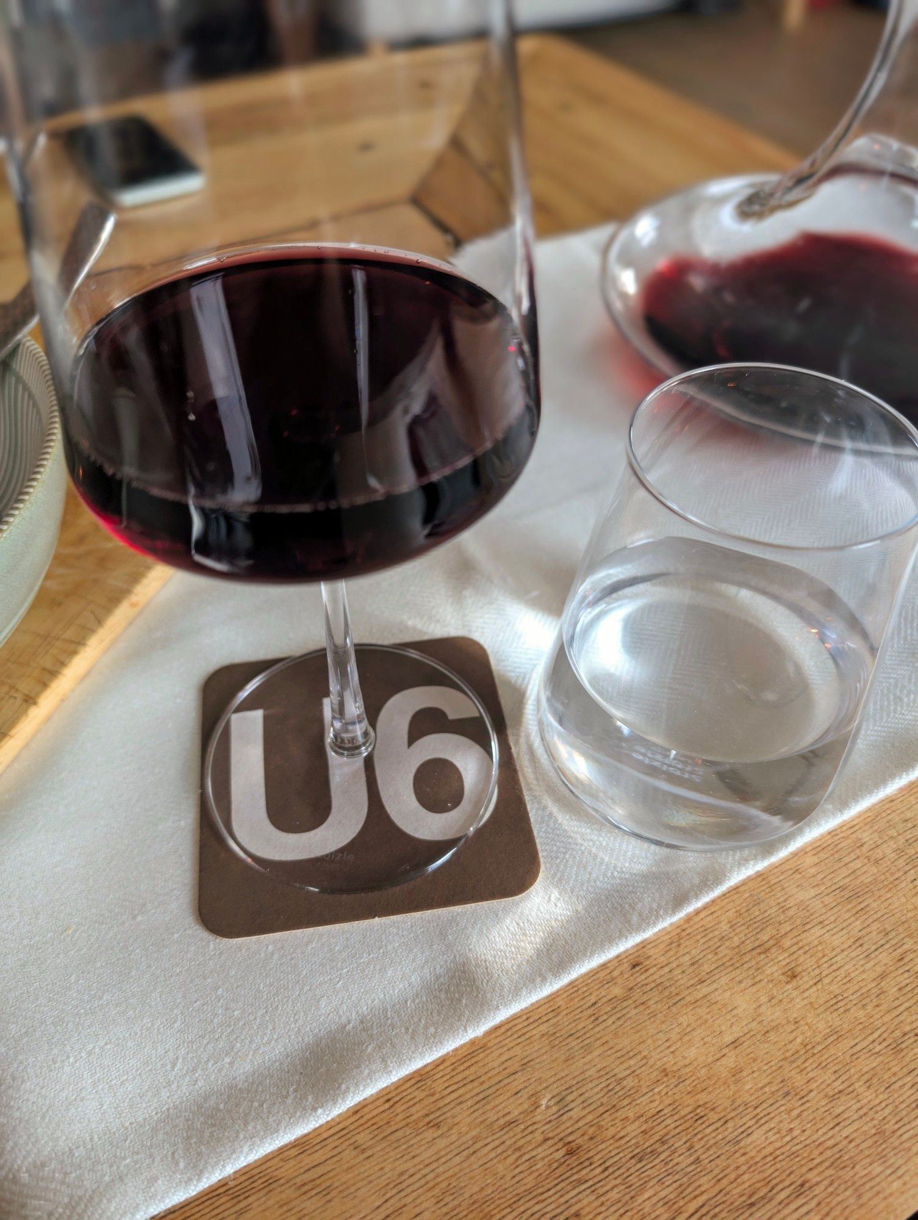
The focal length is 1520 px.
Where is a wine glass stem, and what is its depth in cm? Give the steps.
Position in the image: (343, 677)
Endpoints: (332, 581), (353, 756)
Span in the image = sqrt((353 - 332)^2 + (756 - 581)^2) = 176 px
Physical span: about 5.0 cm
Depth = focal length * physical span / span in the image = 1520 * 5.0 / 176 = 43.2 cm
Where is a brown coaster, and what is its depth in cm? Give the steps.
Position in the image: (379, 833)
Endpoints: (200, 855), (518, 775)
Span in the image = sqrt((518 - 200)^2 + (855 - 775)^2) = 328 px
Physical span: about 8.9 cm
Depth = focal length * physical span / span in the image = 1520 * 8.9 / 328 = 41.2 cm
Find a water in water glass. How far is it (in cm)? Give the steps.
Position in the image: (703, 692)
Endpoints: (547, 692), (864, 689)
Span in the image = sqrt((864 - 547)^2 + (692 - 689)^2) = 317 px
Physical span: about 8.7 cm
Depth = focal length * physical span / span in the image = 1520 * 8.7 / 317 = 41.7 cm
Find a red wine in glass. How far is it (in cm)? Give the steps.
Position in the image: (302, 412)
Endpoints: (68, 438), (536, 387)
Span in the image = sqrt((536 - 68)^2 + (438 - 387)^2) = 471 px
Physical span: about 11.4 cm
Depth = focal length * physical span / span in the image = 1520 * 11.4 / 471 = 36.8 cm
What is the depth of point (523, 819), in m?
0.418
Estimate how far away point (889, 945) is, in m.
0.396
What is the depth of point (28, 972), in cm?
38.8
